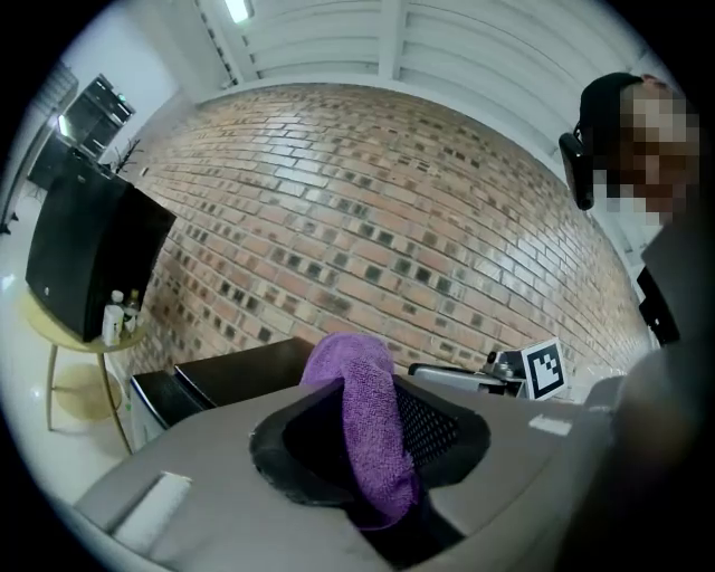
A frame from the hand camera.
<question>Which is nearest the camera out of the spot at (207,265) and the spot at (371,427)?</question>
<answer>the spot at (371,427)</answer>
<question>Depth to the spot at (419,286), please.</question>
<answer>roughly 0.490 metres</answer>
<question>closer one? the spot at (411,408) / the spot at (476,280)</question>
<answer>the spot at (411,408)</answer>
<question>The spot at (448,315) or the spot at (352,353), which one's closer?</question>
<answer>the spot at (352,353)</answer>
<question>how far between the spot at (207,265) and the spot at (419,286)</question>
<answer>roughly 0.770 metres</answer>
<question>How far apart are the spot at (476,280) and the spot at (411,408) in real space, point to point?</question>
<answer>roughly 0.549 metres</answer>
